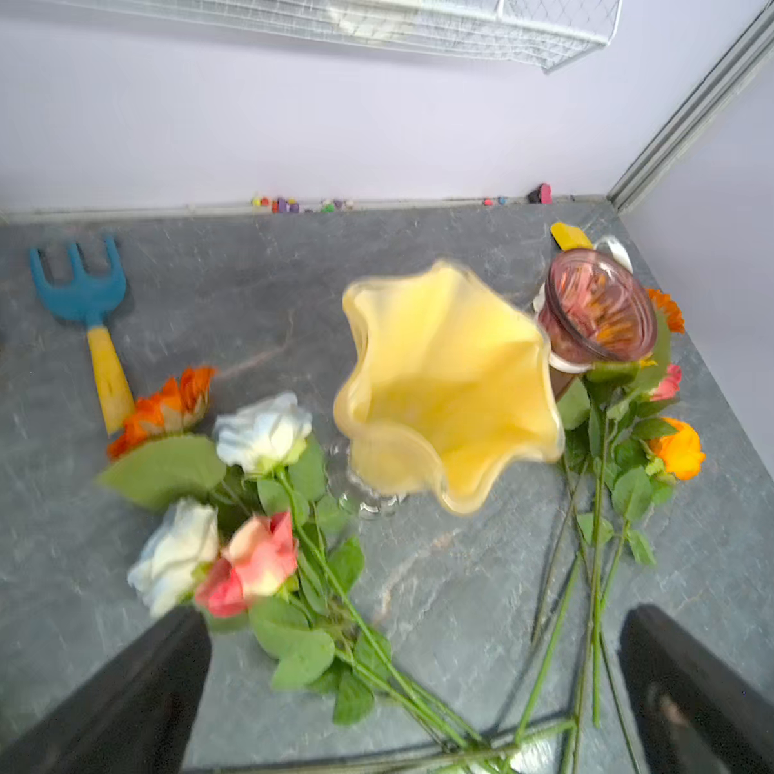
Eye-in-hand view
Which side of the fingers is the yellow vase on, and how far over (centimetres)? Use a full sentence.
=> The arm's lateral step to align the jaws with the yellow vase is 3.2 cm to the right.
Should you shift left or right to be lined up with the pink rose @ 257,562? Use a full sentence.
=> The pink rose @ 257,562 is positioned to the gripper's left.
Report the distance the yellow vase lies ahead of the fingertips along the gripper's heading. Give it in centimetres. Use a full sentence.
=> For the fingertips to be even with the yellow vase, the arm must advance 23.1 cm.
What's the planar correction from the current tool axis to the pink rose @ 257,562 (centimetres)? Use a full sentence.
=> To center the pink rose @ 257,562 on the tool axis, the gripper moves 11.2 cm to the left and 17.5 cm down.
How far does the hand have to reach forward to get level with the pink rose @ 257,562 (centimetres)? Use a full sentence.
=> The approach-axis offset between the TCP and the pink rose @ 257,562 is 17.3 cm.
